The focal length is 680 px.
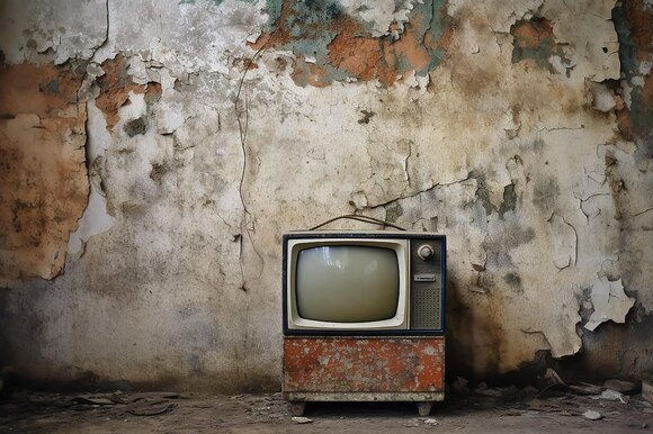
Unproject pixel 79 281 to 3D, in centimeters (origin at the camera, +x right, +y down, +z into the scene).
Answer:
(-114, 30, 313)

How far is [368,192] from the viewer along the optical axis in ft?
10.3

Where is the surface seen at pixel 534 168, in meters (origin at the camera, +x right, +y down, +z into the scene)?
(0.97, -0.23, 3.13)

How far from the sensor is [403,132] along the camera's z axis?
10.3 feet

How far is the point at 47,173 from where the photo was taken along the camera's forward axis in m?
3.13

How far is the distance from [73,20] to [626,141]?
263 centimetres

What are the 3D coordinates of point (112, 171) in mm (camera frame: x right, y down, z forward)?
(-994, -211, 3147)

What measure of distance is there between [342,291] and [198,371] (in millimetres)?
899

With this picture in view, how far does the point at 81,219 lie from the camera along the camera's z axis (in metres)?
3.13

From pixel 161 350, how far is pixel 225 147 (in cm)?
98

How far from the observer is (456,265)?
3.13 metres

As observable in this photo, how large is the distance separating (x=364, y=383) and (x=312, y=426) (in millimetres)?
259

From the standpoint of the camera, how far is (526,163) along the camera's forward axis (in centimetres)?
313

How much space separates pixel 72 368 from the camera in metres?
3.12

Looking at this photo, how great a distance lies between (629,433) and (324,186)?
5.28 feet

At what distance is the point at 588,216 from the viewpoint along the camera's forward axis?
3.12 m

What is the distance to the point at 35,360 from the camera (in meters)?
3.11

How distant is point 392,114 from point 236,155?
747 millimetres
